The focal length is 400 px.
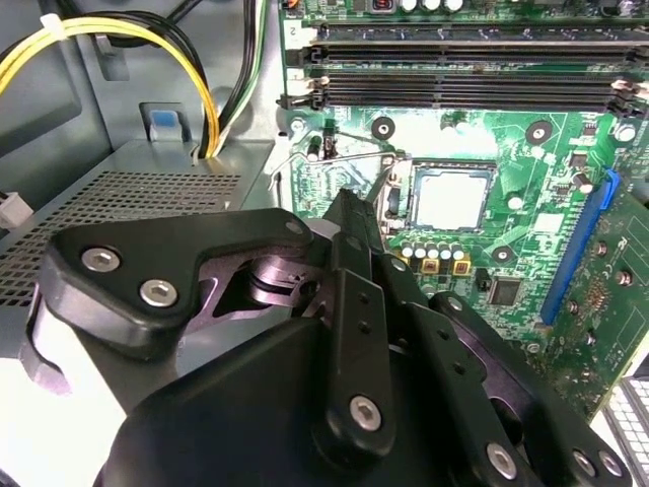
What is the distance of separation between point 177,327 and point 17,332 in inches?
3.14

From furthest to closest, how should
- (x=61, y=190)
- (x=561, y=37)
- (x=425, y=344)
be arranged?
(x=61, y=190), (x=561, y=37), (x=425, y=344)

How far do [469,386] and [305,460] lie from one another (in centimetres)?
3.8

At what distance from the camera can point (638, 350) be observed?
17.5 cm

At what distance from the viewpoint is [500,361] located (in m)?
0.102

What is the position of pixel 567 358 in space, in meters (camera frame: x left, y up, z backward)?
(-0.140, -0.068, -0.229)

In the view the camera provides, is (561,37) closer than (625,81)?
Yes

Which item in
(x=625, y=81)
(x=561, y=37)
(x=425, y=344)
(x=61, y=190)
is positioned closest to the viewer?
(x=425, y=344)

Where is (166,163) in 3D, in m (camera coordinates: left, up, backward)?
(0.081, 0.040, -0.205)

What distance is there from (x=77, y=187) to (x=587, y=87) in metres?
0.235

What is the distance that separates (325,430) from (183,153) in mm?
187

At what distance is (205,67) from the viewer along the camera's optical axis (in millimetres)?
204

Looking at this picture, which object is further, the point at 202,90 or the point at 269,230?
the point at 202,90

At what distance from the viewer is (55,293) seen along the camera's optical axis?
66 mm

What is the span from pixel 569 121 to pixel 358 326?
0.169 metres

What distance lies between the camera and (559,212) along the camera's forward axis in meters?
0.218

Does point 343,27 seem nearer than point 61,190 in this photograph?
Yes

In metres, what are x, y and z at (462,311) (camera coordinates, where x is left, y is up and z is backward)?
(-0.041, -0.021, -0.118)

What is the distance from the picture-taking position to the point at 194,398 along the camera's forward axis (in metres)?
0.061

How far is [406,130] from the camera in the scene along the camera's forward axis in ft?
0.661

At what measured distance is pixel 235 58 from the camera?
0.199 m

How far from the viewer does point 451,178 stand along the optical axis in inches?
8.20

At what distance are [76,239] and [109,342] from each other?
20mm
